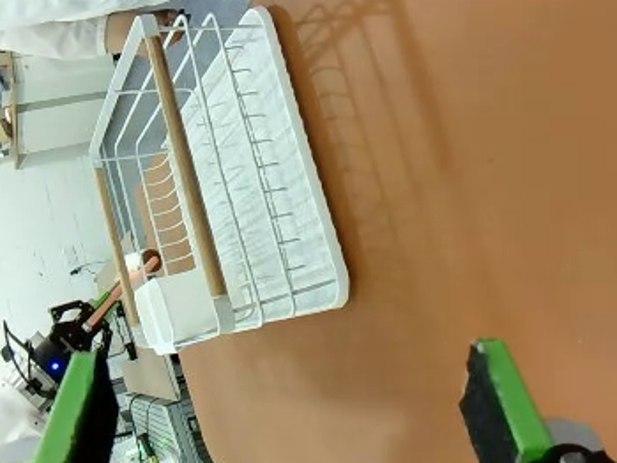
* **point (x=271, y=331) to the table at (x=563, y=113) dist:** 22.2 inches
* **point (x=460, y=4) to point (x=488, y=161) dist:** 4.3 inches
* **point (x=370, y=166) to point (x=11, y=11) dist:** 20.0 inches
* **point (x=536, y=269) to point (x=442, y=177) dist:** 4.2 inches
* **the table at (x=563, y=113) distance to camera:** 13.9 inches
* **farther from lens, point (x=271, y=331) or point (x=11, y=11):** point (x=271, y=331)
